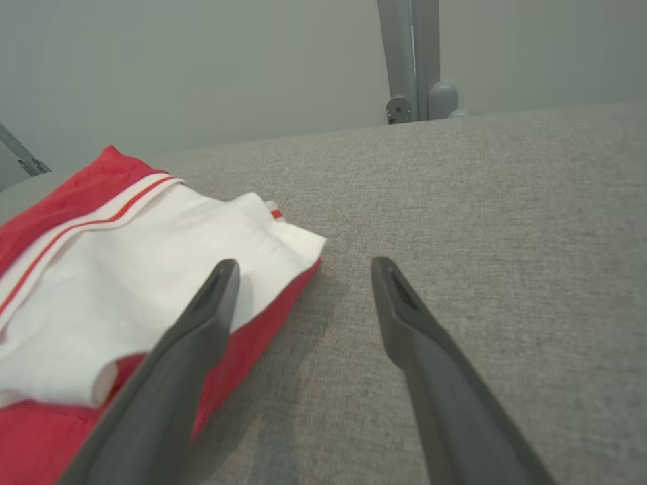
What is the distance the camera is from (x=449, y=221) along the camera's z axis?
0.462ft

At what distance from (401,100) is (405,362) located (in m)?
0.475

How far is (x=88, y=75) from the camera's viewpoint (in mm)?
545

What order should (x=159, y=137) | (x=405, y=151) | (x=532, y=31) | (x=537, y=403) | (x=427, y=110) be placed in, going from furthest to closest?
(x=159, y=137) > (x=427, y=110) > (x=532, y=31) > (x=405, y=151) > (x=537, y=403)

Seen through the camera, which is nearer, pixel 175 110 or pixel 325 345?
pixel 325 345

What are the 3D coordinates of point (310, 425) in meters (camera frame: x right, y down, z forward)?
(-0.004, 0.057, 0.104)

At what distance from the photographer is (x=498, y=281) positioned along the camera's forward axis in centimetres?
11.8

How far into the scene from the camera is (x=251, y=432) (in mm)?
107

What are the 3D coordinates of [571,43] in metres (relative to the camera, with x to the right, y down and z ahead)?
(0.283, -0.227, 0.390)

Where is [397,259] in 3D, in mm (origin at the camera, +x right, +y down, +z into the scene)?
(29, 7, 133)

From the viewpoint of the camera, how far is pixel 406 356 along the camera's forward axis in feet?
0.267

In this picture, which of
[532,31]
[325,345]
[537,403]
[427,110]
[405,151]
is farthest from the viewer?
[427,110]

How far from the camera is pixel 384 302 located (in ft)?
0.309

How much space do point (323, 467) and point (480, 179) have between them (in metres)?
0.131

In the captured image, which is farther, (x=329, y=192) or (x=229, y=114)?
(x=229, y=114)

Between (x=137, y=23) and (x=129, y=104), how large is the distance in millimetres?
159

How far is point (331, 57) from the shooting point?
463 millimetres

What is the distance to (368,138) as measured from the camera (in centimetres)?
20.7

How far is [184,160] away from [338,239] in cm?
16.7

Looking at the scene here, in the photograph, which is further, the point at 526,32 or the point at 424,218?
the point at 526,32

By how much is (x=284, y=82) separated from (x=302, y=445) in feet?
1.673

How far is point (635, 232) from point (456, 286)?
0.061 m

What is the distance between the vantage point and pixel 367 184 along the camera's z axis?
0.170 m
